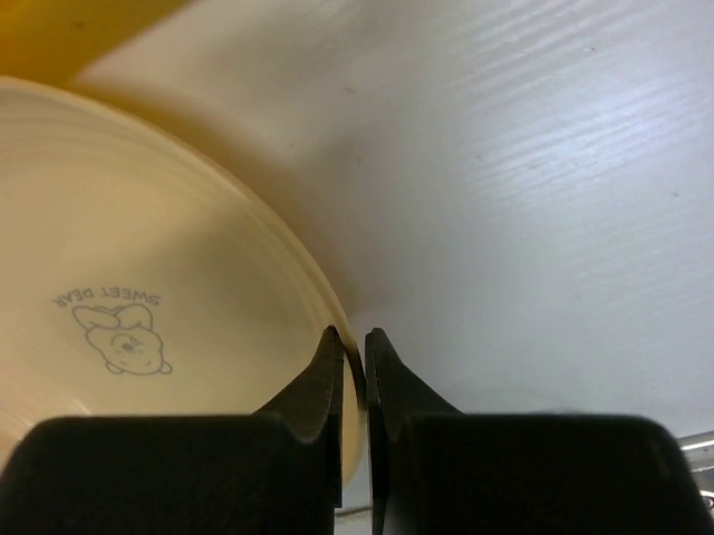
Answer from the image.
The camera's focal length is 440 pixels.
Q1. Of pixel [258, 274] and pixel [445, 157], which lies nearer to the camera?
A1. Pixel [445, 157] is nearer the lens.

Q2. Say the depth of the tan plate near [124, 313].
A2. That's 163 mm.

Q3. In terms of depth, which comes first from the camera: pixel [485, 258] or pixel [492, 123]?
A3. Pixel [492, 123], I think.

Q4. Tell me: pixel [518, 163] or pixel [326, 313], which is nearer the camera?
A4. Pixel [518, 163] is the nearer one.

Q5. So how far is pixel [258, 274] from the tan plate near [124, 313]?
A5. It's about 57 mm.

